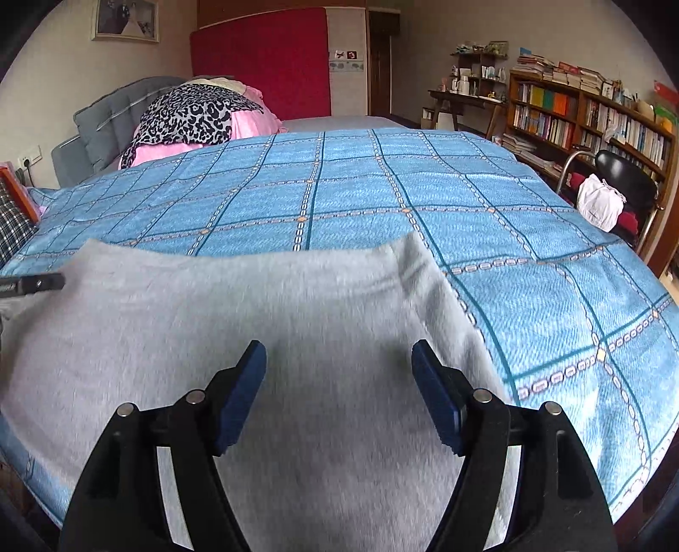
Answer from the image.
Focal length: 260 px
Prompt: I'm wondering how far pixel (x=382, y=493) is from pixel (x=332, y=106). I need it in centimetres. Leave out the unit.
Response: 390.7

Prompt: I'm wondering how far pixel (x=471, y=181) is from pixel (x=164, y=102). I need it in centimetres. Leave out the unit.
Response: 159.5

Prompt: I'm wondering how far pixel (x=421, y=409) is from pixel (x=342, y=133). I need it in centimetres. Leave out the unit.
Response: 66.0

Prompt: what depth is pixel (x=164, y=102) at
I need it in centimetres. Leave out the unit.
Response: 98.5

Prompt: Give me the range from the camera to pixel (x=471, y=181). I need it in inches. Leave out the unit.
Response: 15.1

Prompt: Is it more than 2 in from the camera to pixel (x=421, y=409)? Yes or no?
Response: Yes

